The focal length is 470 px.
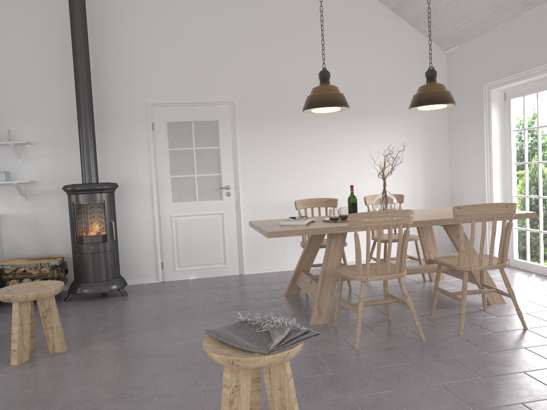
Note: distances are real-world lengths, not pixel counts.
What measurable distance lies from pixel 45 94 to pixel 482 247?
464 centimetres

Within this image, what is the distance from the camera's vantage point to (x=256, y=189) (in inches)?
224

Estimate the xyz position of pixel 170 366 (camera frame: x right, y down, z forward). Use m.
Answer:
(-0.65, 1.02, 2.98)

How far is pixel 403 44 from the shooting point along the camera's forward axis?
596 cm

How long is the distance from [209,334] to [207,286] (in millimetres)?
3127

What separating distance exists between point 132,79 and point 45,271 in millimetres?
2277

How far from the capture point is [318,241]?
4.42 m

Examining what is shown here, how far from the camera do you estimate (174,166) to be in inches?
217

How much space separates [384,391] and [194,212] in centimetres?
354

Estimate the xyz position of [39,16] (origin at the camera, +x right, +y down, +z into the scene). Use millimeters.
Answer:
(-2540, -2046, 5148)

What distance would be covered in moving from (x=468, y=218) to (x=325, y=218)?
1.45m

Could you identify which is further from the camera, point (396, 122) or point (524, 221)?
point (396, 122)

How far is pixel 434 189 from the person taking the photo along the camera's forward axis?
6.13 m

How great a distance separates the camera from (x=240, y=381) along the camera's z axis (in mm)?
1934

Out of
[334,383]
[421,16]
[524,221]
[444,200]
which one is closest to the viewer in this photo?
[334,383]

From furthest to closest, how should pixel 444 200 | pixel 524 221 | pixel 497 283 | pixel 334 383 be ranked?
pixel 444 200 → pixel 524 221 → pixel 497 283 → pixel 334 383

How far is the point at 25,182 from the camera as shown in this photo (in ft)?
16.3

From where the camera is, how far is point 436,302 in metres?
4.10

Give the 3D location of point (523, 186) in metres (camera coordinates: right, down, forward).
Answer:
(2.72, -0.20, 5.14)

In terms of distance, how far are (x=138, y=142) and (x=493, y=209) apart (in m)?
3.81

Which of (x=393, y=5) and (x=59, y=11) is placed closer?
(x=59, y=11)

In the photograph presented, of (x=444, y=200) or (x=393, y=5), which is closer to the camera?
(x=393, y=5)

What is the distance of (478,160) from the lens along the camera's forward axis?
18.2 ft
